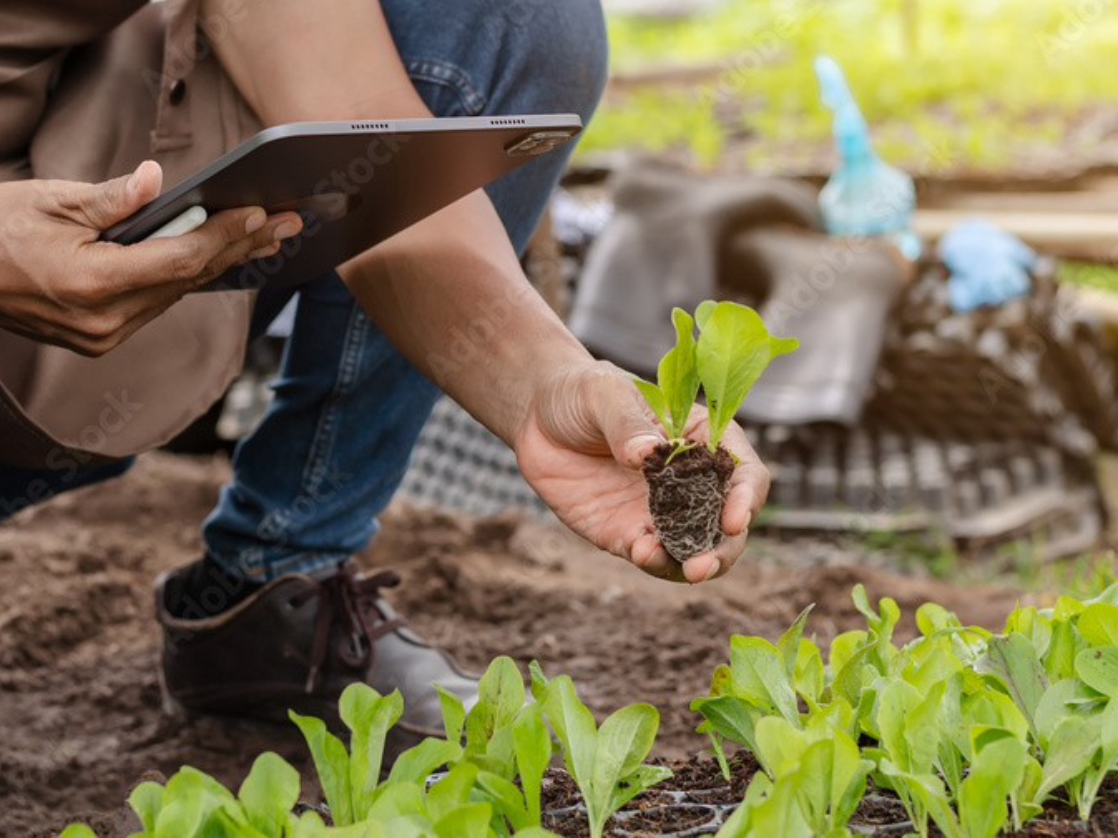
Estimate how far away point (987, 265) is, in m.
3.346
